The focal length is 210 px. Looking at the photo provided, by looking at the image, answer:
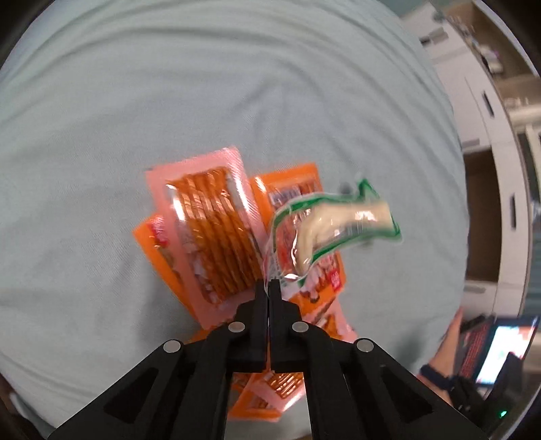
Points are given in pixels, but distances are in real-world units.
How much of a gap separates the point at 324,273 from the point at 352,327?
7.1 centimetres

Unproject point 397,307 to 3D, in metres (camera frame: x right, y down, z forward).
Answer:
(0.146, 0.086, 0.194)

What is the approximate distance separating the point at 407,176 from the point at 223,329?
0.800 feet

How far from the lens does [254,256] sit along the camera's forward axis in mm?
124

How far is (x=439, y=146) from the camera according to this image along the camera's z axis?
247 millimetres

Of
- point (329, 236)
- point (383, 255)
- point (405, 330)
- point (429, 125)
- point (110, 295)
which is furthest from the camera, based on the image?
point (429, 125)

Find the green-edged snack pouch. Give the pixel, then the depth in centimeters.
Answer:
[335,227], 13.9 centimeters

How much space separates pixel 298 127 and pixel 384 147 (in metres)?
0.11

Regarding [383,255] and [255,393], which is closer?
[255,393]

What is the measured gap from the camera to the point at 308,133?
148 mm

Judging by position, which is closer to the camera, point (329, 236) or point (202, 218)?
point (202, 218)

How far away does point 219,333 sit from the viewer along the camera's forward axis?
2.85 inches

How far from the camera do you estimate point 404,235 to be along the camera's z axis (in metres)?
0.20

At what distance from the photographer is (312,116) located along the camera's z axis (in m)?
0.15

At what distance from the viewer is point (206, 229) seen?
0.371 ft

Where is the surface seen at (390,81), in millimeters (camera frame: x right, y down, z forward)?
(172, -211, 201)

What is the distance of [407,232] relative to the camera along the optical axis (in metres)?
0.20
